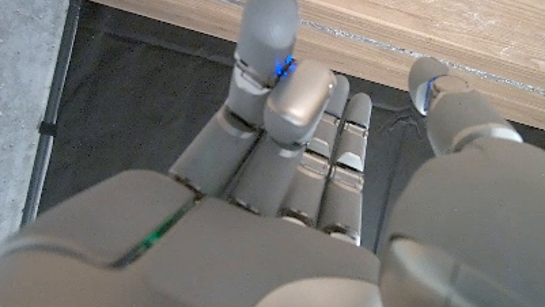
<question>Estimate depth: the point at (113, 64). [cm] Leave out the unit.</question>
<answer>71.8</answer>
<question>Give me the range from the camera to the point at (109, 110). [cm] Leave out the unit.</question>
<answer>72.7</answer>
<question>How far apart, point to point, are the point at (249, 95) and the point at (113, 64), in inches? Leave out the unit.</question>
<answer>28.5</answer>
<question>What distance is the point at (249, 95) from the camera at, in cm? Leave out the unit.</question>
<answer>9.6</answer>
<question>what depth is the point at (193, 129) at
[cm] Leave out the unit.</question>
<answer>70.7</answer>
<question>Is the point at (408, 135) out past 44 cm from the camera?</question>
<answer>yes</answer>
